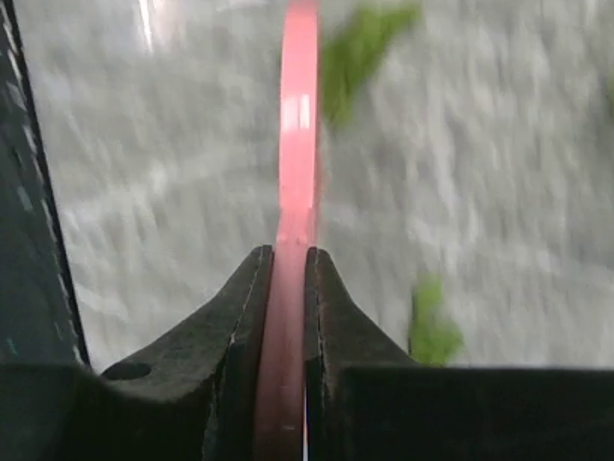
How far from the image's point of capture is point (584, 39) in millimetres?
293

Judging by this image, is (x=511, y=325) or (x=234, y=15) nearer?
(x=234, y=15)

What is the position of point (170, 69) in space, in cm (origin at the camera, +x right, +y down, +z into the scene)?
(-7.0, -8.2, 29.8)

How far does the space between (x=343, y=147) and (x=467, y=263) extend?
0.092 metres

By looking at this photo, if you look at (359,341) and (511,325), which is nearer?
(359,341)

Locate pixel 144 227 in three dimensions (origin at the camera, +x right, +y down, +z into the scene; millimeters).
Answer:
(-87, -2, 317)

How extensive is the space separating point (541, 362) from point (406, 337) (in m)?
0.078

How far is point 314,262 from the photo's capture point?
5.07 inches

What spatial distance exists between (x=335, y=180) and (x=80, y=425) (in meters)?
0.281

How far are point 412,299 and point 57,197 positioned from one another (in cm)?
19.8

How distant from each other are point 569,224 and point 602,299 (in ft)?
0.156

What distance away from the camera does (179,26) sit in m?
0.293

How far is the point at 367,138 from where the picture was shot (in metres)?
0.305

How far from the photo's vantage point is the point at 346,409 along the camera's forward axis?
3.2 cm

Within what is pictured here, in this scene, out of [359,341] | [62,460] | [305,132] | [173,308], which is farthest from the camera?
[173,308]

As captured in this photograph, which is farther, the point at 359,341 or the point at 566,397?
the point at 359,341

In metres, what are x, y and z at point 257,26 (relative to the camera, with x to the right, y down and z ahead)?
(-0.025, -0.103, 0.293)

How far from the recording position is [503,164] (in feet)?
1.010

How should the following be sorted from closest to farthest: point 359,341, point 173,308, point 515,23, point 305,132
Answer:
point 359,341 < point 305,132 < point 515,23 < point 173,308

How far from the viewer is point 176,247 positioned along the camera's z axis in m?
0.319

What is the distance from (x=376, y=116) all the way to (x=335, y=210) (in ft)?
0.177

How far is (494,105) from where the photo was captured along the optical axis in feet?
0.987

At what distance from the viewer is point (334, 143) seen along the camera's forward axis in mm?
306
